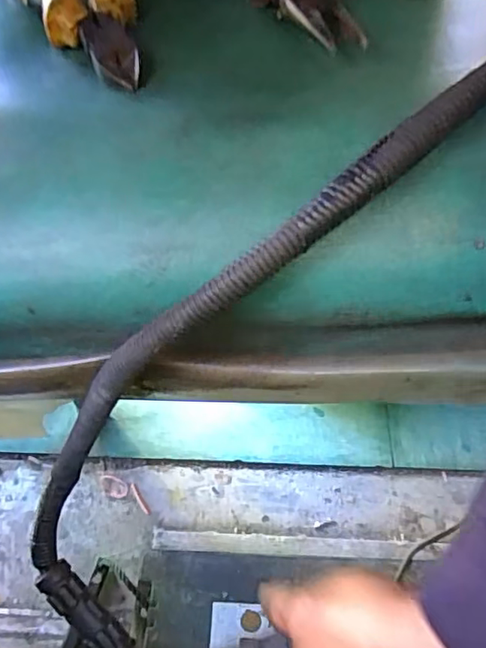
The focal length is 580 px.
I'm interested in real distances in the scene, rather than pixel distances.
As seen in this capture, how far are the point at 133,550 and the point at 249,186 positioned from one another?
0.36 m

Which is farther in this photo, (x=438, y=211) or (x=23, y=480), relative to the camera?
(x=23, y=480)

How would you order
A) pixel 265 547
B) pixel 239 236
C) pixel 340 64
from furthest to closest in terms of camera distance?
pixel 265 547 → pixel 340 64 → pixel 239 236

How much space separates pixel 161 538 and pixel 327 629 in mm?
265

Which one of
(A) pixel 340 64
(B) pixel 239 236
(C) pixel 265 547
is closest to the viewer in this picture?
(B) pixel 239 236

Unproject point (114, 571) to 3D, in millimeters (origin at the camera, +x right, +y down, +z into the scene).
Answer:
(-109, 210, 471)

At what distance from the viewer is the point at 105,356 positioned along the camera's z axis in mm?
270

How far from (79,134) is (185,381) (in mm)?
119

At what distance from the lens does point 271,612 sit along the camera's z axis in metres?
0.30

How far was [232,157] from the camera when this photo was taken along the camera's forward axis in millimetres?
249

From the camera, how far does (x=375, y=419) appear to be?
1.841 feet

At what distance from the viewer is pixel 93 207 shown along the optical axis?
24.0cm

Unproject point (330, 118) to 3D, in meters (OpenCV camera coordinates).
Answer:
(0.036, -0.084, 0.253)

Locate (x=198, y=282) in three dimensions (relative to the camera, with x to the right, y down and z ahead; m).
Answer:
(-0.018, -0.016, 0.241)

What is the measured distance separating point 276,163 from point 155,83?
78 mm

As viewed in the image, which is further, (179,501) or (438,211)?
(179,501)

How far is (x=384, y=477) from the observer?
0.52 meters

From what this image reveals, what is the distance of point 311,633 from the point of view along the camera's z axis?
259 mm

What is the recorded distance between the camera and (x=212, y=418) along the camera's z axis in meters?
0.56

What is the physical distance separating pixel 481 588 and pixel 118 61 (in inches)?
10.91

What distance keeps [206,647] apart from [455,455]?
0.29 m

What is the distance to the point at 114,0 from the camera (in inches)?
11.79

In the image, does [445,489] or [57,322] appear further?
[445,489]
